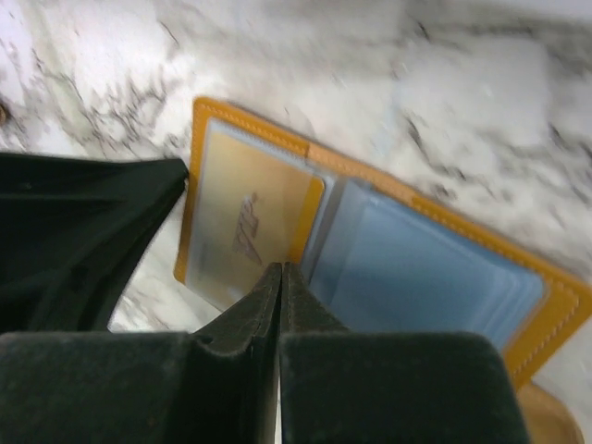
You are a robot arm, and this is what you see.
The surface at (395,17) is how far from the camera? 11.2 centimetres.
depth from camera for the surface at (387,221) 12.4 centimetres.
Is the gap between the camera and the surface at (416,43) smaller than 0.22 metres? Yes.
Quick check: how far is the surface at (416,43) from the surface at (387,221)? 5.6 centimetres.
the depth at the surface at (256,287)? 11.3 centimetres.
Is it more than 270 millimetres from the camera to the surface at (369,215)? No.
